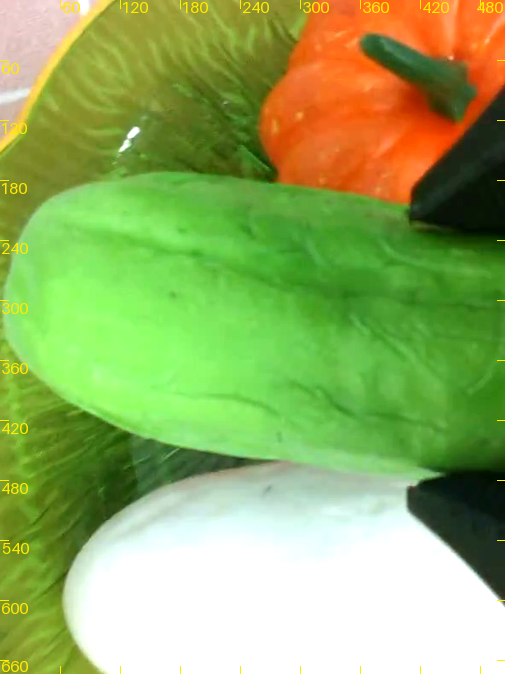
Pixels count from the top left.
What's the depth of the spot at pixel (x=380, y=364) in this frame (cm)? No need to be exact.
10 centimetres
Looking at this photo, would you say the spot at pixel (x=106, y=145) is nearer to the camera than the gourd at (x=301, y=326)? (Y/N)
N
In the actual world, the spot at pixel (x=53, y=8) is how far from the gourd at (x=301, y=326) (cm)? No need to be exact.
20 centimetres
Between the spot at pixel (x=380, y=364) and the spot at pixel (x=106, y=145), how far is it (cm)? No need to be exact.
14 centimetres
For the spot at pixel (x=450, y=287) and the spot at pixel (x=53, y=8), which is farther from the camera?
the spot at pixel (x=53, y=8)
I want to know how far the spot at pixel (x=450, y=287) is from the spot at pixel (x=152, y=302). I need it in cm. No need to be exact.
4 centimetres
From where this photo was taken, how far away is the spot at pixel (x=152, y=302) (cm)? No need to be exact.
10 centimetres
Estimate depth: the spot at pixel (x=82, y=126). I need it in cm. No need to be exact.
21 centimetres
